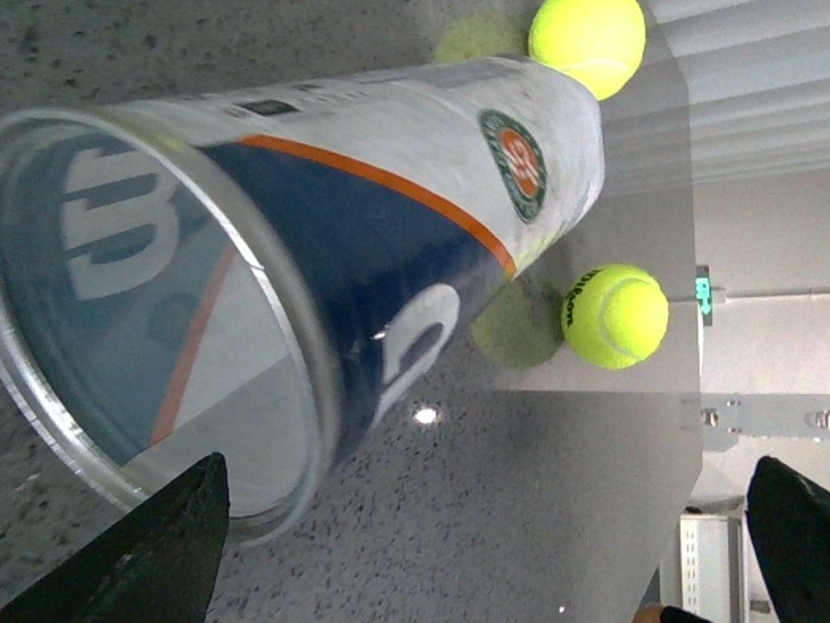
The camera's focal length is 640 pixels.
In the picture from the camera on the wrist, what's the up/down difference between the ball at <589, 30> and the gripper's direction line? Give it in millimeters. 48 mm up
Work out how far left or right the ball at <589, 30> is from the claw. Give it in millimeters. 83 mm to the right
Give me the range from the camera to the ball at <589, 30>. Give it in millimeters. 347 mm
